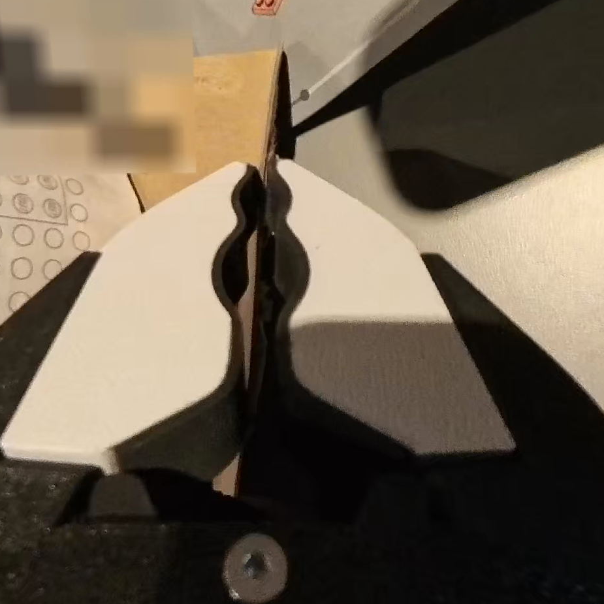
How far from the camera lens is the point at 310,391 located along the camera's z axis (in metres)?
0.073

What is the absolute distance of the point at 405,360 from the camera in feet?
0.258

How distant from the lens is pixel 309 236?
0.099 meters

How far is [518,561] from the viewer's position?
57mm

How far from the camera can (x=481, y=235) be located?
14.7cm
